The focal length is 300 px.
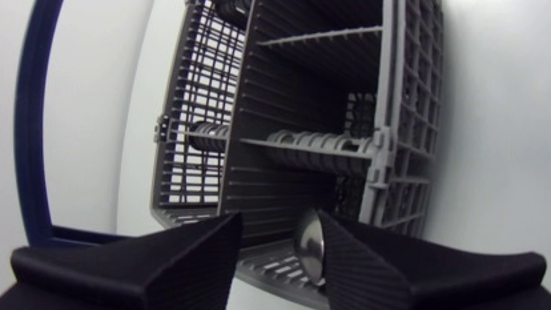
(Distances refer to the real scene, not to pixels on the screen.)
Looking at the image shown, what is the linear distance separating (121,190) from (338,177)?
46.3 centimetres

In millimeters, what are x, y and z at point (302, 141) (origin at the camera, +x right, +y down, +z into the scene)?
(13, -6, 146)

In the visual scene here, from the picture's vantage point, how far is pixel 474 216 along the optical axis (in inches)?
6.47

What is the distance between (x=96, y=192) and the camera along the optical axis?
0.516 metres

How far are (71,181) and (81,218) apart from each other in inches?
3.02

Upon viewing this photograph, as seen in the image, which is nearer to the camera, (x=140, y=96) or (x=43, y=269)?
(x=43, y=269)

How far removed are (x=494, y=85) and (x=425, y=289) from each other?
18.7 centimetres

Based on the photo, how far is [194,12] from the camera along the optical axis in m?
0.192

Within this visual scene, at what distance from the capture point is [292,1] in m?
0.160

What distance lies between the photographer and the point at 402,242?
0.205 ft

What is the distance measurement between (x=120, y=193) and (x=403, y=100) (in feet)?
1.833

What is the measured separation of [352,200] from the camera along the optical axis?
21.0 centimetres

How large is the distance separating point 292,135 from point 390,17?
80 mm

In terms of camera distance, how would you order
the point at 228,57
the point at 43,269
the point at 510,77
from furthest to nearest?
the point at 228,57, the point at 510,77, the point at 43,269

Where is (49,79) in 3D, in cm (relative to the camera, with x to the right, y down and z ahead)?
(-40.7, -13.1, 42.0)

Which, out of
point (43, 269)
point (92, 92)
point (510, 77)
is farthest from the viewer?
point (92, 92)

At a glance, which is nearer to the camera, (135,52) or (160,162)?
(160,162)

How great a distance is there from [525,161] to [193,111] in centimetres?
23.0

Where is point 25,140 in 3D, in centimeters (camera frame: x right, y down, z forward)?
(-7.6, -0.3, 6.9)

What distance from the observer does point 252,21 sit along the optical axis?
143 mm

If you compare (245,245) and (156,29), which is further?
(156,29)

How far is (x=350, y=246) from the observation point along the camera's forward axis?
70 mm

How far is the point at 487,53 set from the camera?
0.533 ft
